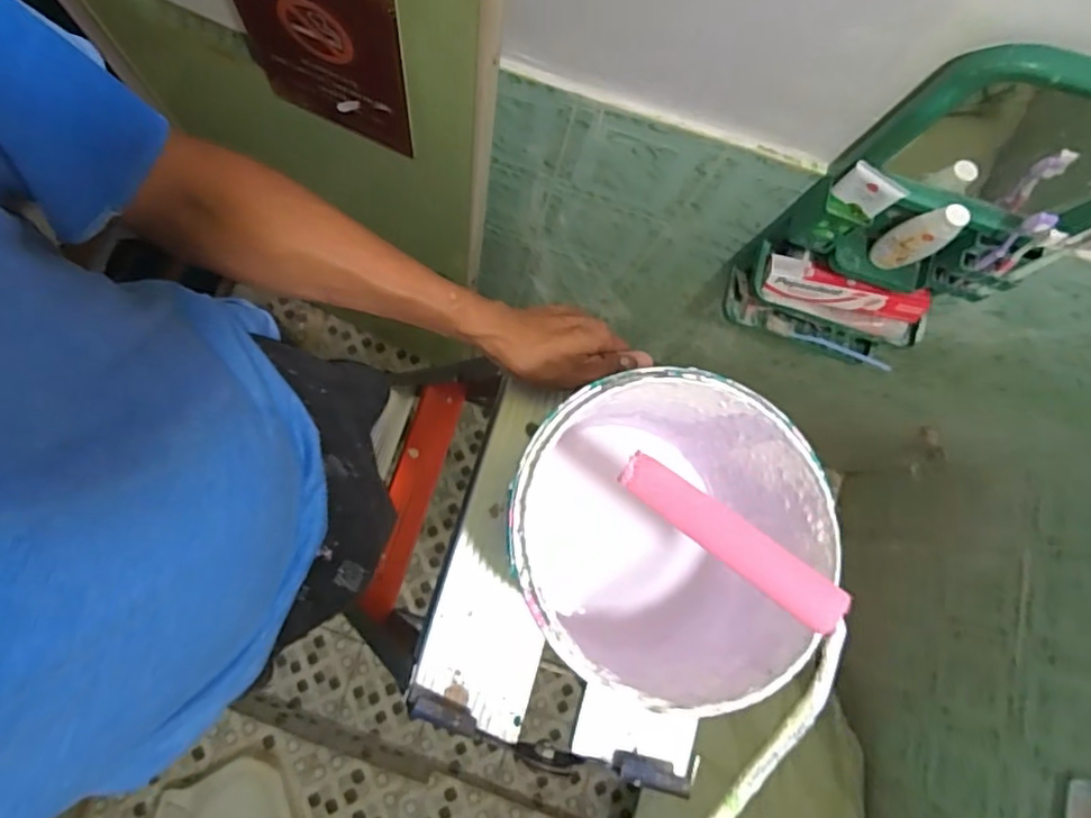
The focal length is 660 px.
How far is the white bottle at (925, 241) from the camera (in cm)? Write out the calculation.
Endpoints: (870, 262), (970, 212)
Real size ≈ 13.3 cm
Apparent size = √((970 − 870)² + (262 − 212)²) = 112 px
Distance from the camera = focal length × real size / apparent size = 660 × 13.3 / 112 = 78.4 cm
